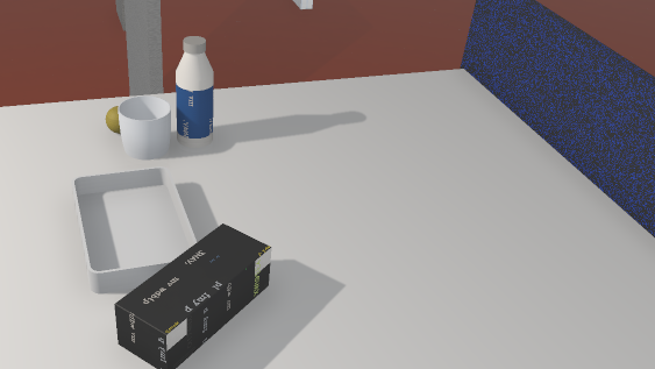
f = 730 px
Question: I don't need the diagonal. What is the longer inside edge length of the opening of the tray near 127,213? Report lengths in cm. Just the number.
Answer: 18.6

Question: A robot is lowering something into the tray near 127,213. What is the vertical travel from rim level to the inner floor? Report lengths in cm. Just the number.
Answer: 2.6

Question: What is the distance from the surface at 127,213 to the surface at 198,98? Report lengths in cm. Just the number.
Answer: 20.1

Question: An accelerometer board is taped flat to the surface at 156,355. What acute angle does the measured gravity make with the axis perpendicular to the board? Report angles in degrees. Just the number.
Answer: 90

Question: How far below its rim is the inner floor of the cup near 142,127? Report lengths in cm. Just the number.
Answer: 5.5

